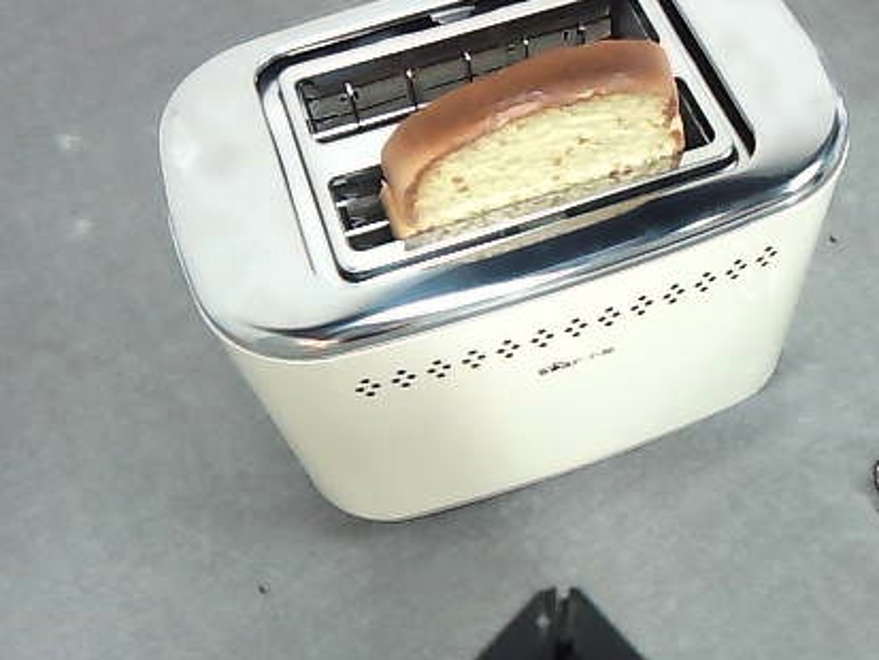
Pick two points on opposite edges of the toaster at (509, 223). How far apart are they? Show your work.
Physical size ≈ 23.3 cm
Edges: (205, 319), (845, 119)
Size in the image = √((845 − 205)² + (319 − 119)²) = 671 px
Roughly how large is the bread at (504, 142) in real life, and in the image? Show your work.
Physical size ≈ 9.8 cm
Edges: (386, 180), (676, 88)
Size in the image = √((676 − 386)² + (180 − 88)²) = 304 px
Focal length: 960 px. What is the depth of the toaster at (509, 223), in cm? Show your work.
Depth = focal length × physical size ÷ size in the image = 960 × 23.3 ÷ 671 = 33.3 cm
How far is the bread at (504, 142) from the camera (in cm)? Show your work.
Depth = focal length × physical size ÷ size in the image = 960 × 9.8 ÷ 304 = 30.9 cm
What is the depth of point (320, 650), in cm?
45.5
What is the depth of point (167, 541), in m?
0.481
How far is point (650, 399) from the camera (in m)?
0.432
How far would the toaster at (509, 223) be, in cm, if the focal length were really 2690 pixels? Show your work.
Depth = focal length × physical size ÷ size in the image = 2690 × 23.3 ÷ 671 = 93.4 cm
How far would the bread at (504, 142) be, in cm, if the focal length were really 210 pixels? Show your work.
Depth = focal length × physical size ÷ size in the image = 210 × 9.8 ÷ 304 = 6.8 cm
